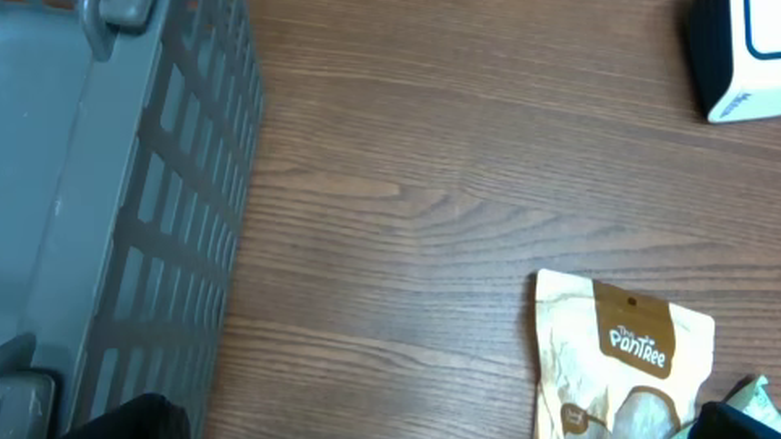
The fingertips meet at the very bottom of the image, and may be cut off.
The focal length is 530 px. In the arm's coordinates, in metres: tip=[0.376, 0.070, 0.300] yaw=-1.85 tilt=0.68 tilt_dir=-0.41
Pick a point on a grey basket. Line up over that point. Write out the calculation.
Grey basket: at (86, 94)
Going straight down, the gripper lands at: (389, 374)
Error right in the picture ~ -0.101 m
Error up in the picture ~ 0.090 m
Picture right, in the arm's axes = (cos(yaw), sin(yaw)) = (cos(-1.85), sin(-1.85)) = (-0.276, -0.961)
Picture up, in the arm's axes = (-sin(yaw), cos(yaw)) = (0.961, -0.276)
Move = error right * picture right + error up * picture up = -0.101 * (-0.276, -0.961) + 0.090 * (0.961, -0.276) = (0.114, 0.072) m
Goal = tip + move = (0.376, 0.070) + (0.114, 0.072) = (0.490, 0.142) m
Distance to move = sqrt(0.114**2 + 0.072**2) = 0.135 m
Already lined up (within 0.02 m)? 0.135 >= 0.02, so no
